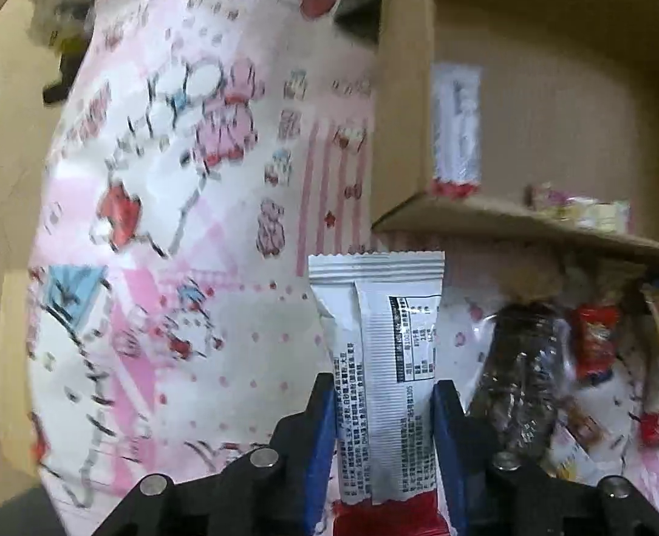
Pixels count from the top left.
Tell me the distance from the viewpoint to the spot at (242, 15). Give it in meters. 0.229 m
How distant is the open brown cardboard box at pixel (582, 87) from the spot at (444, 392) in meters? 0.256 m
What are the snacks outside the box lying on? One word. Cloth
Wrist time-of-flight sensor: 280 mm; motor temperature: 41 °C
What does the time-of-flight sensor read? The time-of-flight sensor reads 280 mm.
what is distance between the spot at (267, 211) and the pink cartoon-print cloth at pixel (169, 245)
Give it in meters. 0.055 m
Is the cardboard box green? No, it's brown.
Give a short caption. Gripper holding a wrapped snack bar
